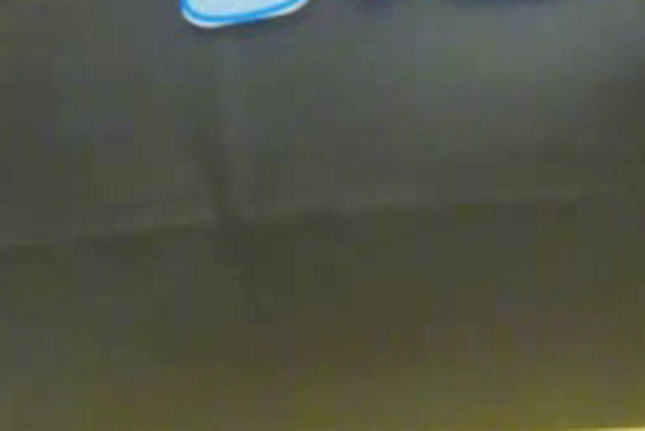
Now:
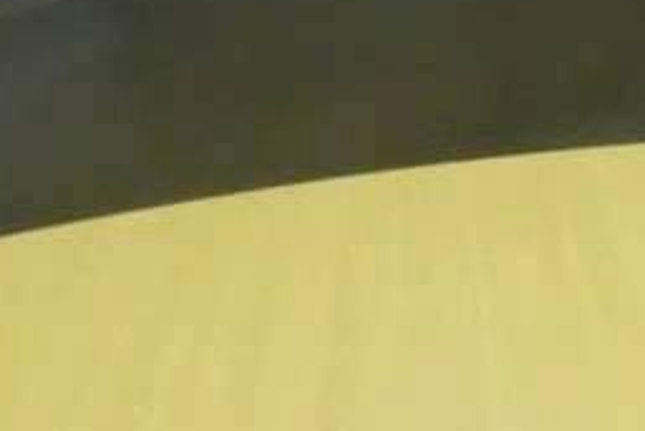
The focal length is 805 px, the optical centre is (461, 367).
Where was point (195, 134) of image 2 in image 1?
[309, 371]
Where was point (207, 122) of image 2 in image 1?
[323, 361]
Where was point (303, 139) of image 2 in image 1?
[412, 389]
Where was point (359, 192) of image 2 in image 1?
out of view
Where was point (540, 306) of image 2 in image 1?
out of view
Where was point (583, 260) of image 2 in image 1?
out of view
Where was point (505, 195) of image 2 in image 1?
out of view
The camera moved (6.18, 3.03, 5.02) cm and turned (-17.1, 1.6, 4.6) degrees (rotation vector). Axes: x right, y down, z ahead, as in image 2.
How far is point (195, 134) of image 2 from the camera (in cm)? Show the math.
In image 1: (309, 371)
Lens distortion: too large to triangulate
Depth ≈ 63.1 cm
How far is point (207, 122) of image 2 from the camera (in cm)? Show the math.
In image 1: (323, 361)
Lens distortion: too large to triangulate
Depth ≈ 62.2 cm
